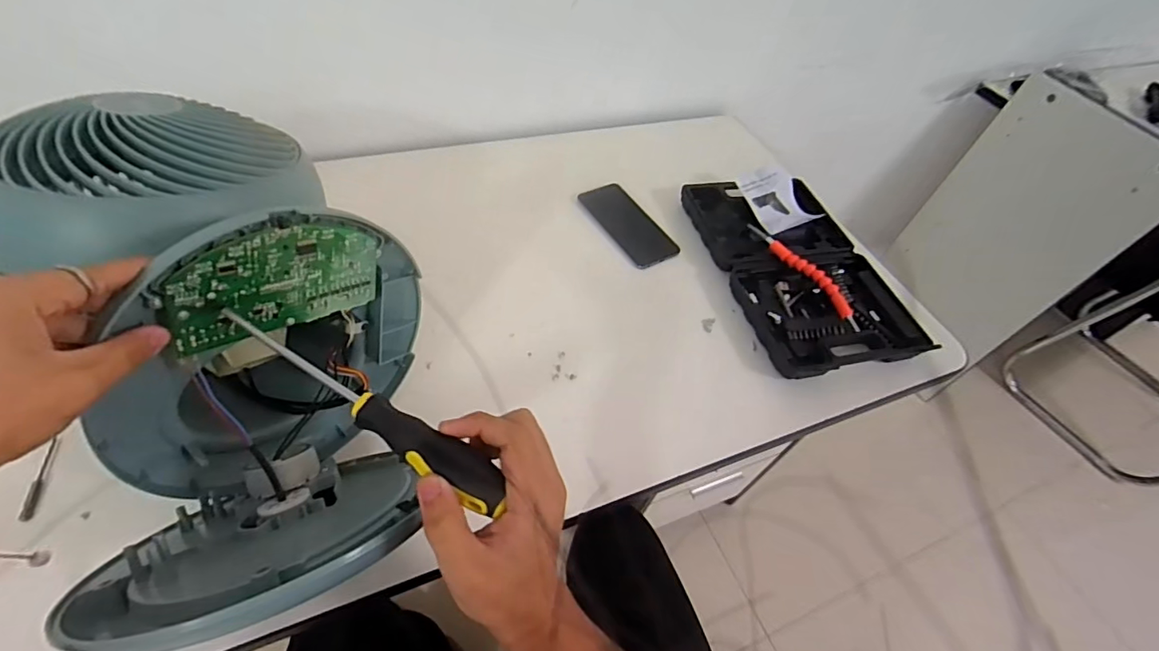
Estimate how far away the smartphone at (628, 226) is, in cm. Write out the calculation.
Opposite edges: (594, 188), (661, 262)
Actual size across the view ≈ 14.4 cm
Apparent size = √((661 - 594)² + (262 - 188)²) = 100 px
Focal length ≈ 520 px
Depth = focal length · actual size / apparent size = 520 · 14.4 / 100 = 74.9 cm
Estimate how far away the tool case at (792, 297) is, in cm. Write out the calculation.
Opposite edges: (681, 189), (939, 346)
Actual size across the view ≈ 41.1 cm
Apparent size = √((939 - 681)² + (346 - 189)²) = 302 px
Depth = focal length · actual size / apparent size = 520 · 41.1 / 302 = 70.8 cm
